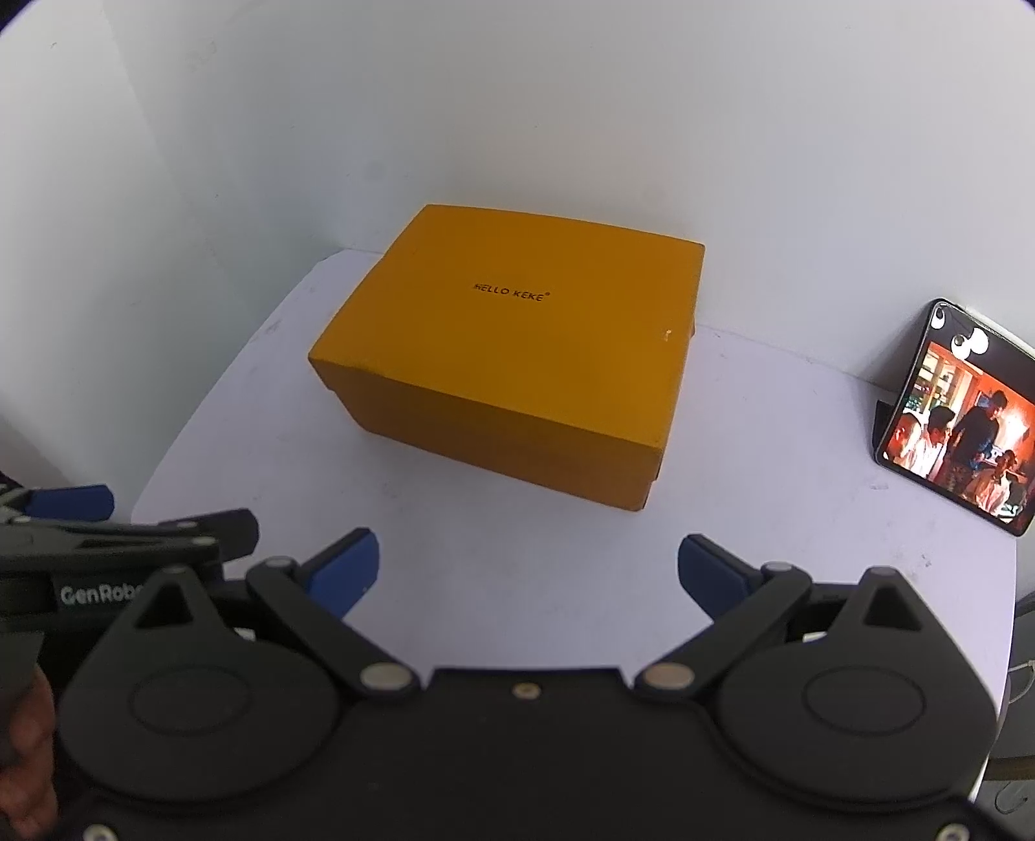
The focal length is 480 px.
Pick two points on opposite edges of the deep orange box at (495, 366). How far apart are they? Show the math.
Physical size ≈ 24.1 cm
Edge pixels: (472, 464), (531, 214)
Size in the image = √((531 − 472)² + (464 − 214)²) = 257 px
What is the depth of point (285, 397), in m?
0.537
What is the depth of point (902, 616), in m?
0.067
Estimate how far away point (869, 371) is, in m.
0.418
